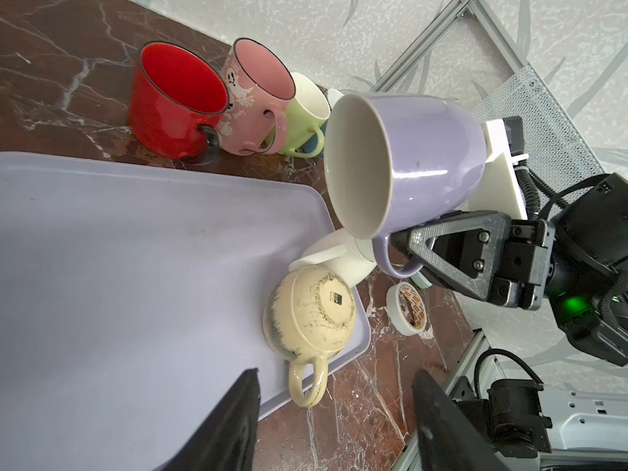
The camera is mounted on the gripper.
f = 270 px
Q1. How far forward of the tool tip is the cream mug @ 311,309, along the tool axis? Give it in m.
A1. Approximately 0.146 metres.

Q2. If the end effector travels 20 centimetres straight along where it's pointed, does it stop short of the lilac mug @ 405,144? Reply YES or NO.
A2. NO.

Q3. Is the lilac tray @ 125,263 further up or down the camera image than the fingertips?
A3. In the camera image, the lilac tray @ 125,263 appears further up.

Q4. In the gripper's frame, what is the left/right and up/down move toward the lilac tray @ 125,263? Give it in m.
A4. Shift 0.199 metres left and 0.047 metres down.

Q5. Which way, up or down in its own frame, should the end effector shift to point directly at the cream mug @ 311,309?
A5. It's down in the gripper's frame.

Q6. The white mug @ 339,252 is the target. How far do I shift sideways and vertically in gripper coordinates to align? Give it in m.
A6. You'd move 0.003 metres right and 0.081 metres down.

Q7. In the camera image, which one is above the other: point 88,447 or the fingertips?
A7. The fingertips appear above point 88,447 in the camera image.

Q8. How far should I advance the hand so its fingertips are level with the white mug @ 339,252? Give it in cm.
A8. About 22.8 centimetres, forward only.

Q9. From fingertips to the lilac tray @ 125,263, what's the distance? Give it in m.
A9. That's about 0.254 metres.

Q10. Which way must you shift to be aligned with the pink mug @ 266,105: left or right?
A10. I'm going with left.

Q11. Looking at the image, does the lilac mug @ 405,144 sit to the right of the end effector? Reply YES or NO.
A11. YES.

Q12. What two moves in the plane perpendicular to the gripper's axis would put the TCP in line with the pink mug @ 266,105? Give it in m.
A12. Move the gripper 0.086 metres left and 0.075 metres up.

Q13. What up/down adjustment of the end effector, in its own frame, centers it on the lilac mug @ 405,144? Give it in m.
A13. Go 0.064 metres up.

